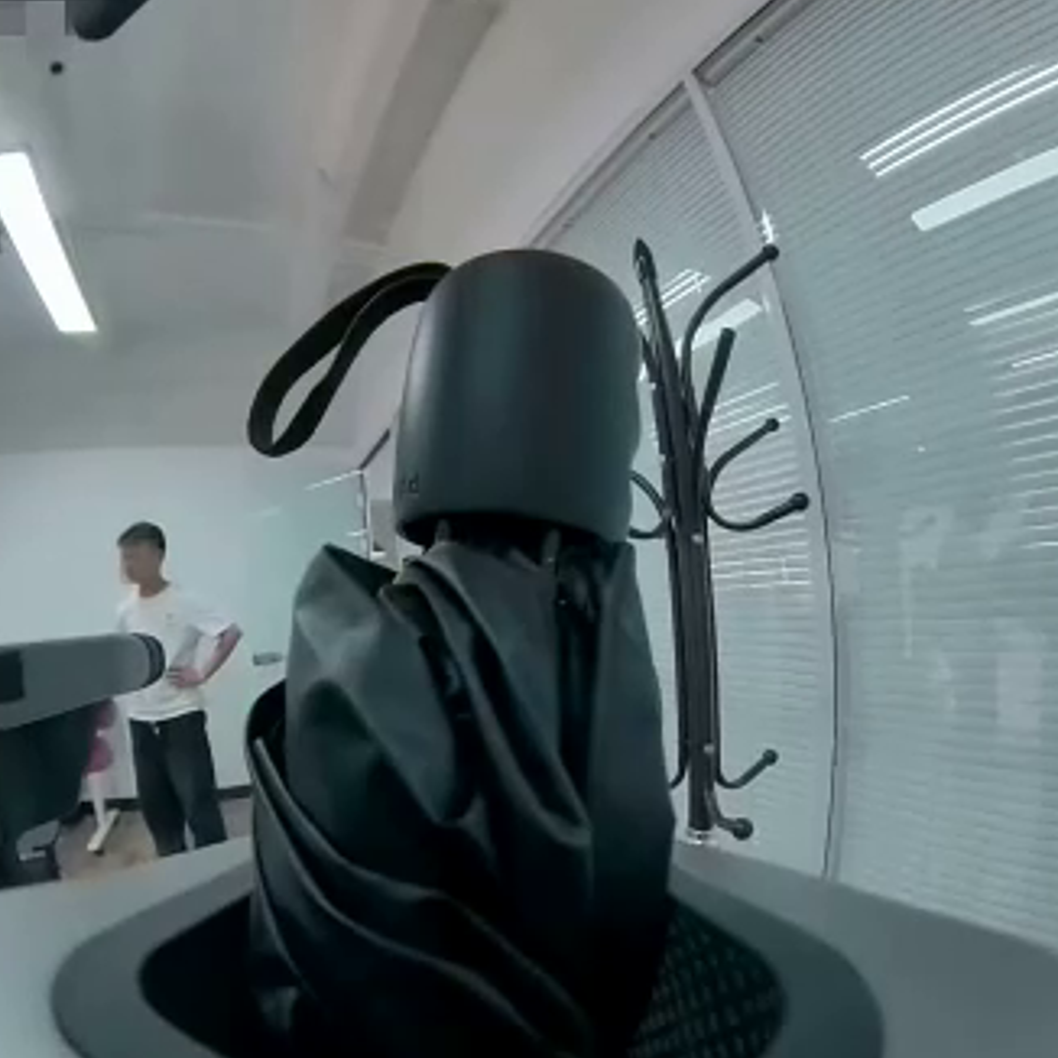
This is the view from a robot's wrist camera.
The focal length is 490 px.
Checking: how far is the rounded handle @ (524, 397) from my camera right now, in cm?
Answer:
8.9
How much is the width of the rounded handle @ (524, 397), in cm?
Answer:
4.9
